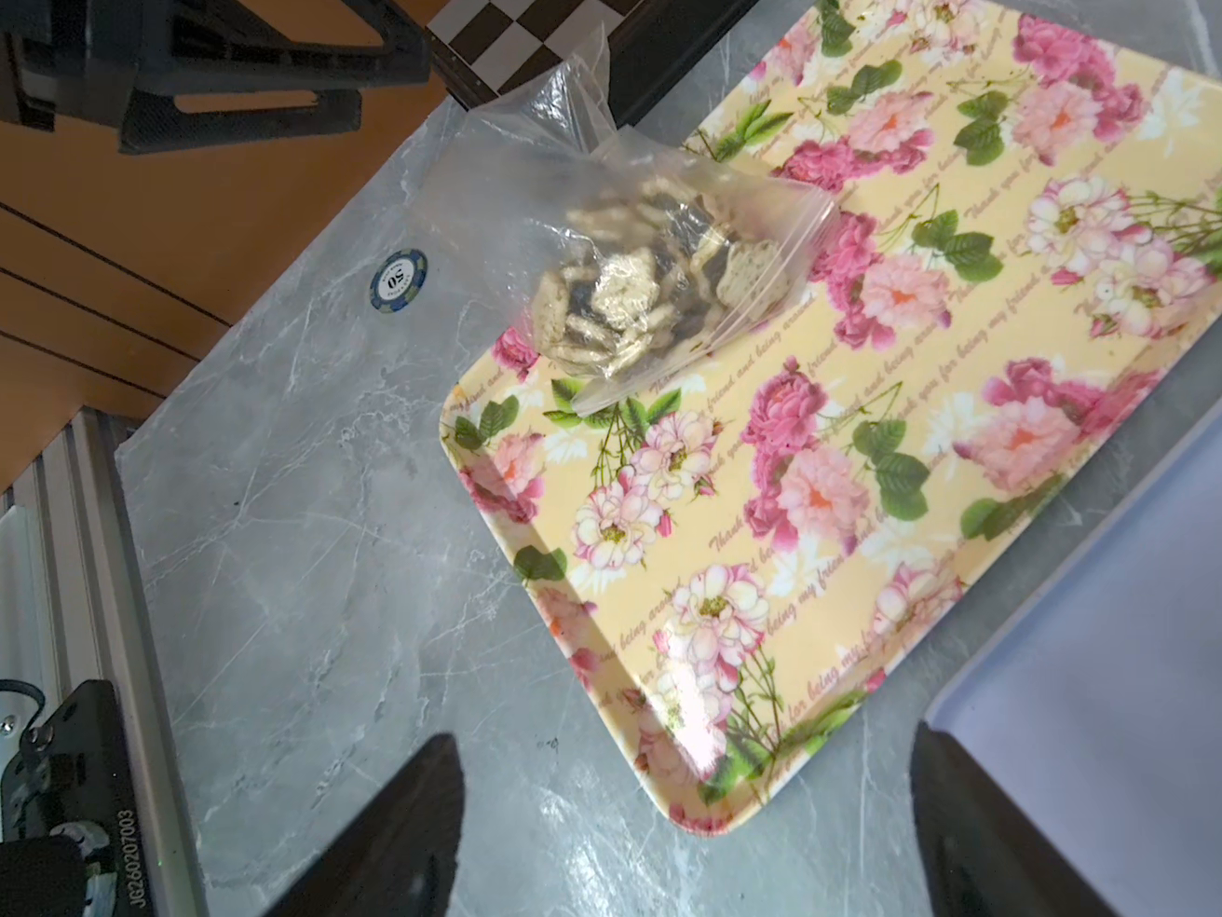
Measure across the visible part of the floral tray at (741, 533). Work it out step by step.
True span ≈ 29.6 cm
Edge pixels: (560, 648), (1125, 50)
Apparent span = √((1125 − 560)² + (648 − 50)²) = 823 px
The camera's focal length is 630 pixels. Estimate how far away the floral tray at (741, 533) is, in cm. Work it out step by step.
Depth = focal length × true span ÷ apparent span = 630 × 29.6 ÷ 823 = 22.7 cm
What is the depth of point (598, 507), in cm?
26.0
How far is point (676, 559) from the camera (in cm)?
23.9
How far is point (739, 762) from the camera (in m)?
0.207
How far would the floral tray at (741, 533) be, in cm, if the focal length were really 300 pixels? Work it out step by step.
Depth = focal length × true span ÷ apparent span = 300 × 29.6 ÷ 823 = 10.8 cm
